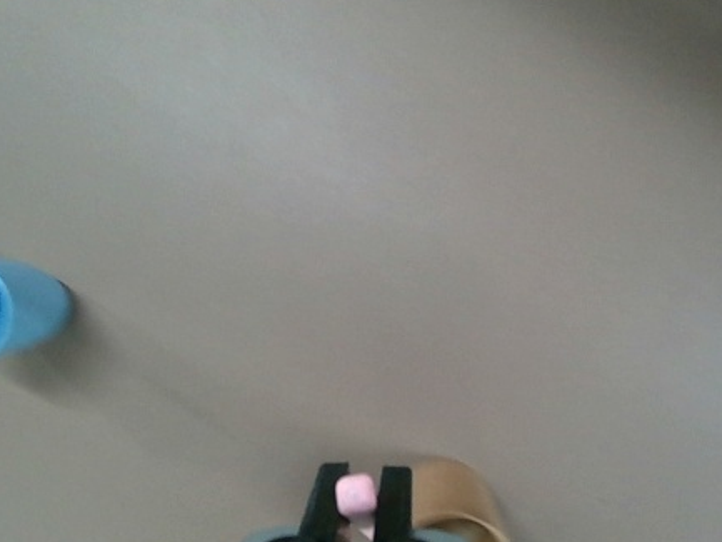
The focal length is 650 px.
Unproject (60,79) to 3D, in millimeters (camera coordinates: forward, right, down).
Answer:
(570, -256, -164)

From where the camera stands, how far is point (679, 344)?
1.710ft

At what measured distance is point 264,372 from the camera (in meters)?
0.553

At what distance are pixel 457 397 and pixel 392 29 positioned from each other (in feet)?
1.037

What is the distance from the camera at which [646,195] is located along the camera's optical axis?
0.525 m

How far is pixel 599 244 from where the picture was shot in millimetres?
528

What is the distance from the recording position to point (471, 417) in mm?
536

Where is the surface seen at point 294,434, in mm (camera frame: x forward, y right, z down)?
(550, -55, 138)

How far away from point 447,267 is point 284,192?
0.498ft

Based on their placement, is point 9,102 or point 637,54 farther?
point 9,102

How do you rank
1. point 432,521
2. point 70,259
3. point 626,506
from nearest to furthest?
point 432,521, point 626,506, point 70,259

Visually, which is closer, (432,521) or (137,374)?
(432,521)

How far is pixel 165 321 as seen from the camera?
0.560 m

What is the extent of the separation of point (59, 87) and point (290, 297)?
26.9cm

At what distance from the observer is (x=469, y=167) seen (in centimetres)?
53.9

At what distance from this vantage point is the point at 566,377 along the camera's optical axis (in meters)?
0.530

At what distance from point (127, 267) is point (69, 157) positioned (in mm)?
107

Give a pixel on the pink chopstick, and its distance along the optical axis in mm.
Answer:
[352, 496], 144 mm
